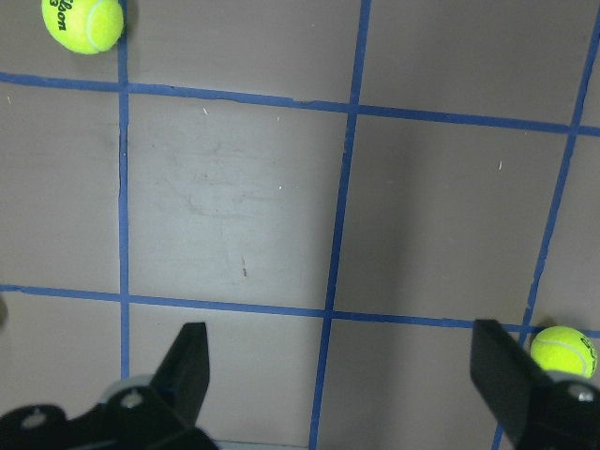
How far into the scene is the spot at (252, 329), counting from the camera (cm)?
Approx. 52.6 cm

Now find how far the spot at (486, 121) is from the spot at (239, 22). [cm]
Approx. 27.5 cm

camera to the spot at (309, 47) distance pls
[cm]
Approx. 44.4 cm

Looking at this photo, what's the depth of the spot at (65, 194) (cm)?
Approx. 48.0 cm

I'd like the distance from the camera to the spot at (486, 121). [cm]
Approx. 46.6 cm

